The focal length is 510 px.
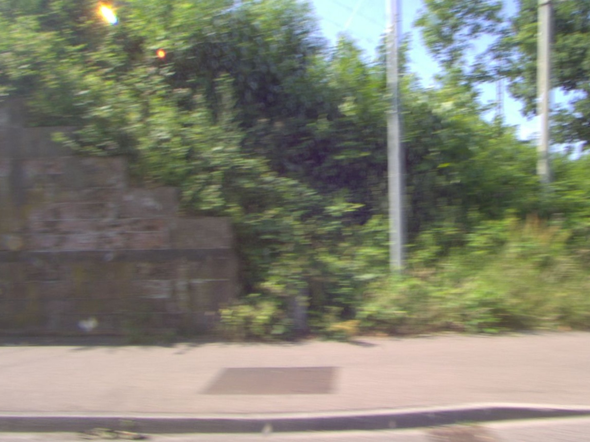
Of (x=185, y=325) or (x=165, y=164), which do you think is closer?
(x=185, y=325)

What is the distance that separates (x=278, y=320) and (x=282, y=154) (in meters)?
3.72

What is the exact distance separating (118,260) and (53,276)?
39.6 inches

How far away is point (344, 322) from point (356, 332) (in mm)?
425

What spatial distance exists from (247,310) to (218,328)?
0.49 meters

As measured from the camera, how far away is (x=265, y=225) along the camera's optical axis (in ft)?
26.7

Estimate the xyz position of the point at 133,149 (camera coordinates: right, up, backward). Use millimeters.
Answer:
(-2349, 994, -7764)

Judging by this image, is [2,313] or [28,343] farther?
[2,313]

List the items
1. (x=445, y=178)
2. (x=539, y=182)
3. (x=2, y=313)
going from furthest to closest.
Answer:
(x=539, y=182) > (x=445, y=178) > (x=2, y=313)

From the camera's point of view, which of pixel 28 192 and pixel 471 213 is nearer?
pixel 28 192

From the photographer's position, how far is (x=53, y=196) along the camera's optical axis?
7.78m

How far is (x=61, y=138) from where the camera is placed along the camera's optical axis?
7.48 metres

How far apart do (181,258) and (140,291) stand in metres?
0.77

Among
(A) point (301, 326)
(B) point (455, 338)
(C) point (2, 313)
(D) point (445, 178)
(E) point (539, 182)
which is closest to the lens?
(B) point (455, 338)

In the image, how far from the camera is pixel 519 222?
9662 mm

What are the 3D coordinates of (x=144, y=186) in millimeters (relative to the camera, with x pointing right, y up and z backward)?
(-2153, 469, -7585)

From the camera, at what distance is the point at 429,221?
931 centimetres

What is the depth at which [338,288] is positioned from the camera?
7.43m

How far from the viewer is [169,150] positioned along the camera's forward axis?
8.04 metres

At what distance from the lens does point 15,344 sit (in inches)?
283

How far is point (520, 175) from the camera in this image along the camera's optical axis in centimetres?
1087

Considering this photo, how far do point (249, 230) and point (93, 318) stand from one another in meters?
2.54

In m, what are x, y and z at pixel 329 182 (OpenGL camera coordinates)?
(0.72, 0.75, -10.29)
